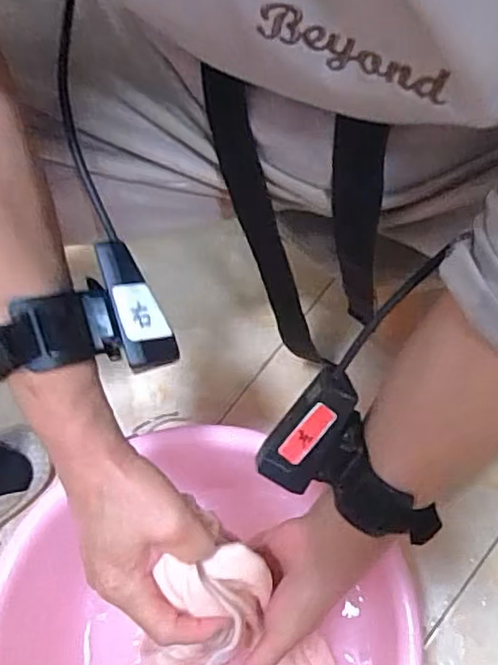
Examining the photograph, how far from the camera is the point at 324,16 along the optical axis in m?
0.229

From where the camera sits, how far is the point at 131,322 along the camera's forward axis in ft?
1.183

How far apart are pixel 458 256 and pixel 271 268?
0.696 ft

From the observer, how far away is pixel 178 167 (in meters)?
0.418

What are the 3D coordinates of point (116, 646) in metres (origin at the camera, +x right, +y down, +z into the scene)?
(-0.124, 0.303, 0.568)

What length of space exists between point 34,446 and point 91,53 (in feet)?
1.378

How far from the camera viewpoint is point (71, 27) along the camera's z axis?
37.8 centimetres

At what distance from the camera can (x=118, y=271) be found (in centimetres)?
36.6

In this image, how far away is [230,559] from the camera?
0.346 m

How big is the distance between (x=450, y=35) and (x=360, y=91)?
0.191ft

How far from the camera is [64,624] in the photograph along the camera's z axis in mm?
546

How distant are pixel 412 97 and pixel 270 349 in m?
0.451

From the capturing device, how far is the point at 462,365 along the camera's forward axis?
27.8 centimetres

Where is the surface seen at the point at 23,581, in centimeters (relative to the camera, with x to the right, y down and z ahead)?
(-18.9, 21.7, 53.1)

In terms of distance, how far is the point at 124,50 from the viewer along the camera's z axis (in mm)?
382

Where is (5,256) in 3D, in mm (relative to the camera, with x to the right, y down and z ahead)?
(-111, -29, 328)

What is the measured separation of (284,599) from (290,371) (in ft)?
1.044
